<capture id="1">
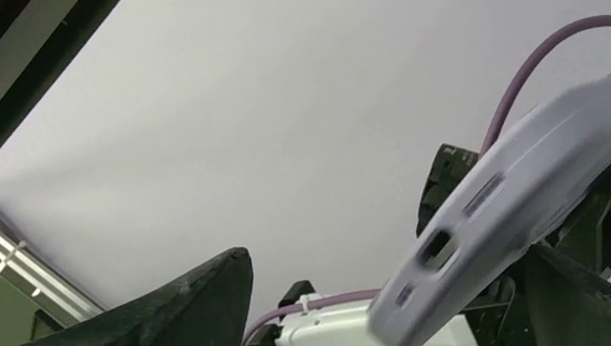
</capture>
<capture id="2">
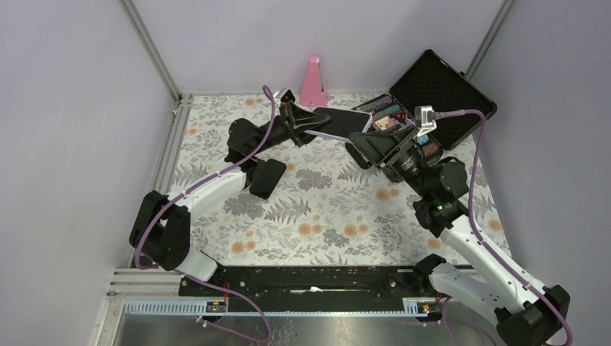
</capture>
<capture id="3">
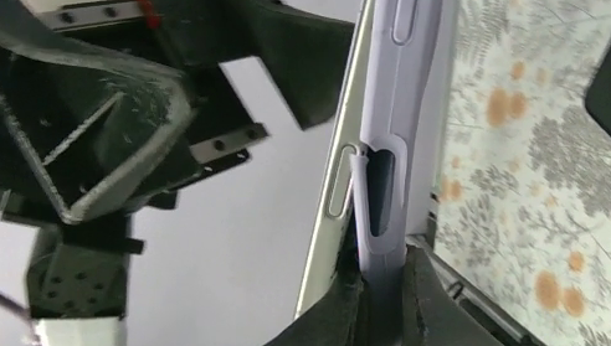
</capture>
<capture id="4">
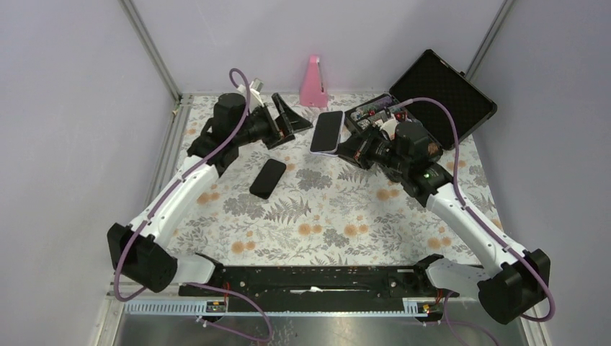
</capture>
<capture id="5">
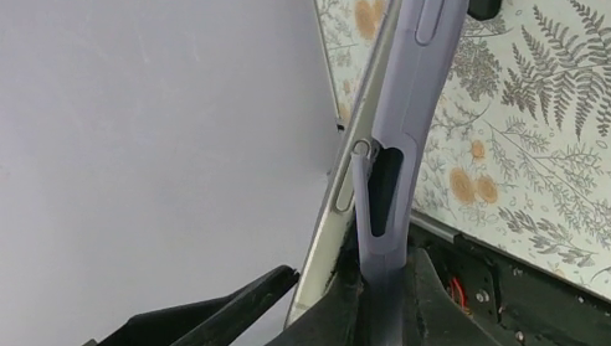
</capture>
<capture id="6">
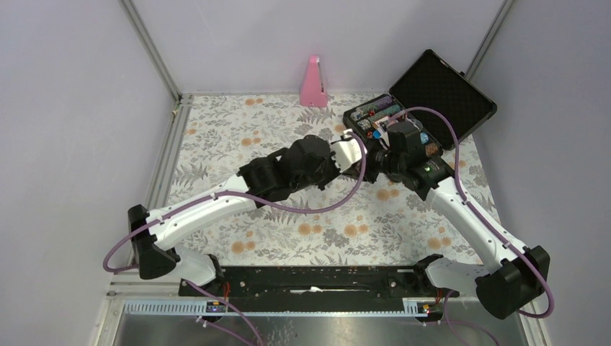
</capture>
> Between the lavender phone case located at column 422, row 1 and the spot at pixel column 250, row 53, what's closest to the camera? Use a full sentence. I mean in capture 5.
Checking the lavender phone case located at column 422, row 1 against the spot at pixel column 250, row 53, the one with less depth is the lavender phone case located at column 422, row 1.
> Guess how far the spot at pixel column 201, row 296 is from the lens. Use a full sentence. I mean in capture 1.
The depth at the spot at pixel column 201, row 296 is 0.115m.
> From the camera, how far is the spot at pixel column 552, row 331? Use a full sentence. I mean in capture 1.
The spot at pixel column 552, row 331 has a depth from the camera of 0.117m.
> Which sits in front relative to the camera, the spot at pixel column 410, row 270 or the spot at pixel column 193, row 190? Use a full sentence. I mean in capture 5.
Of the spot at pixel column 410, row 270 and the spot at pixel column 193, row 190, the lower depth value goes to the spot at pixel column 410, row 270.
